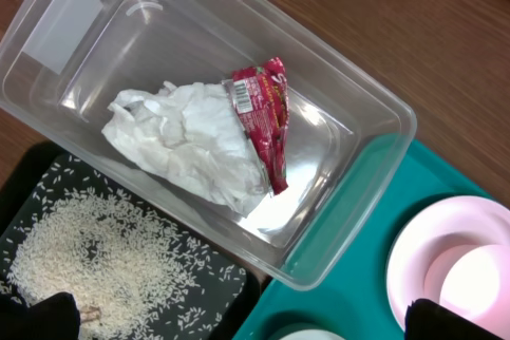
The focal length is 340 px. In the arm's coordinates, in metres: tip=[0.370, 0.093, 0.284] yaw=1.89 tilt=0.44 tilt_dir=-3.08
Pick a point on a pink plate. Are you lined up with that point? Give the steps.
Pink plate: pixel (465, 221)
Where the gripper would land: (213, 212)
Gap right in the image ≈ 0.294 m
Gap up in the image ≈ -0.010 m
Image right, in the arm's axes = (cos(yaw), sin(yaw)) = (cos(1.89), sin(1.89)) = (-0.314, 0.949)
Image up, in the arm's axes = (-sin(yaw), cos(yaw)) = (-0.949, -0.314)
Move = gap right × image right + gap up × image up = 0.294 × (-0.314, 0.949) + (-0.010) × (-0.949, -0.314) = (-0.083, 0.282) m
Goal = tip + move = (0.370, 0.093) + (-0.083, 0.282) = (0.287, 0.375) m
Length of the move = √((-0.083)² + 0.282²) = 0.294 m
Lined up (within 0.02 m)? 0.294 ≥ 0.02, so no
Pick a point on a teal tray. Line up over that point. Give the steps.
Teal tray: pixel (344, 305)
Where the gripper would land: (213, 212)
Gap right in the image ≈ 0.154 m
Gap up in the image ≈ -0.110 m
Image right, in the arm's axes = (cos(yaw), sin(yaw)) = (cos(1.89), sin(1.89)) = (-0.314, 0.949)
Image up, in the arm's axes = (-sin(yaw), cos(yaw)) = (-0.949, -0.314)
Move = gap right × image right + gap up × image up = 0.154 × (-0.314, 0.949) + (-0.110) × (-0.949, -0.314) = (0.056, 0.181) m
Goal = tip + move = (0.370, 0.093) + (0.056, 0.181) = (0.426, 0.274) m
Length of the move = √(0.056² + 0.181²) = 0.189 m
Lined up to begin with (within 0.02 m)? 0.189 ≥ 0.02, so no
